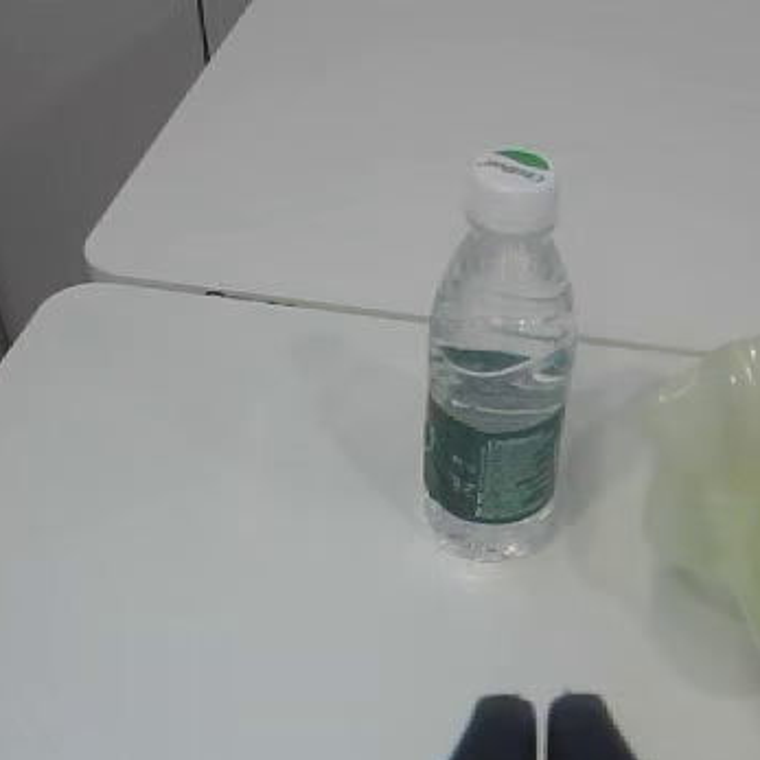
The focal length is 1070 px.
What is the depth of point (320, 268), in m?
0.624
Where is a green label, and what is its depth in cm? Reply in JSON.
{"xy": [491, 480], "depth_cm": 43.0}
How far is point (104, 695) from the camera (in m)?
0.412
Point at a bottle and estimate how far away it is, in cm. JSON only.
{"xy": [502, 312], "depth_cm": 38.9}
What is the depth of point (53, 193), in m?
1.270
